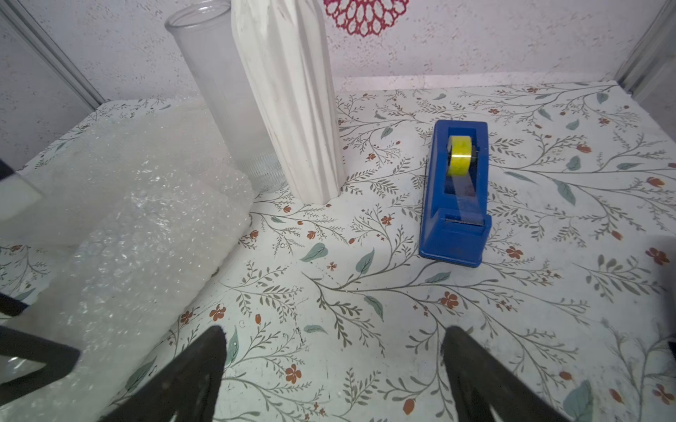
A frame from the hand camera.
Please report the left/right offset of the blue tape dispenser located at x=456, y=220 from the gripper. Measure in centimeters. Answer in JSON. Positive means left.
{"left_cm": -10.8}

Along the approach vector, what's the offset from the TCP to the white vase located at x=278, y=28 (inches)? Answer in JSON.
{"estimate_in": 5.9}

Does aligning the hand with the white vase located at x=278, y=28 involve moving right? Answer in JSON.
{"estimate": false}

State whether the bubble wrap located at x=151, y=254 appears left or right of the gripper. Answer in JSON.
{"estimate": "left"}

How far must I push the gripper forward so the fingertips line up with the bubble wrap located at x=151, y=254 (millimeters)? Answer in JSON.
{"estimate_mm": 106}

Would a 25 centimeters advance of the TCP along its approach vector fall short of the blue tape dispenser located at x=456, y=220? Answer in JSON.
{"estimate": false}

